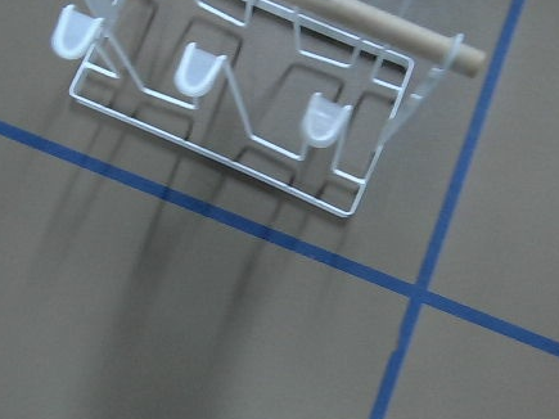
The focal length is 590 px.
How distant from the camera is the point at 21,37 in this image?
448 millimetres

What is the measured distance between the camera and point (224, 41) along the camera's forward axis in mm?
457

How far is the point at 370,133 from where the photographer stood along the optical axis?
1.491ft

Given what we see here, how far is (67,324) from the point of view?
0.421m

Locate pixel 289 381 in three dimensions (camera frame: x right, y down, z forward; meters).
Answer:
(0.007, 0.121, 0.425)

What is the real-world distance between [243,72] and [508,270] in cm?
24.7

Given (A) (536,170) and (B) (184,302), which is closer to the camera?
(B) (184,302)

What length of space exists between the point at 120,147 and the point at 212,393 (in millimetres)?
192

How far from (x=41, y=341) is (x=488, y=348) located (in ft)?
1.048

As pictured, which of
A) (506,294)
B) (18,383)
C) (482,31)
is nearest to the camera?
(18,383)

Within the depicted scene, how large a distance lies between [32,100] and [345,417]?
327 millimetres

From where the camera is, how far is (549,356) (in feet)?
1.439

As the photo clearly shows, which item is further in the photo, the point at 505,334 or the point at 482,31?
the point at 482,31

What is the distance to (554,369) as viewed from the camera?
43.7 cm

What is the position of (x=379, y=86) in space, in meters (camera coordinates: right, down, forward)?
(0.077, -0.095, 0.460)

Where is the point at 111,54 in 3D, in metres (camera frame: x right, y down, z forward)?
(-0.129, -0.119, 0.448)

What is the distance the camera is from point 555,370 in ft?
1.435

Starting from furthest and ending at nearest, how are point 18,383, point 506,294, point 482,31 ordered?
point 482,31
point 506,294
point 18,383

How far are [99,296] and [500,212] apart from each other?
302 millimetres

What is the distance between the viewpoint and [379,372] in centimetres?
43.0

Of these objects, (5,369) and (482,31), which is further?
(482,31)

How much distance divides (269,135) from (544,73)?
22.1 centimetres

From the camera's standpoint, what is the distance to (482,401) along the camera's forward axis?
1.415ft
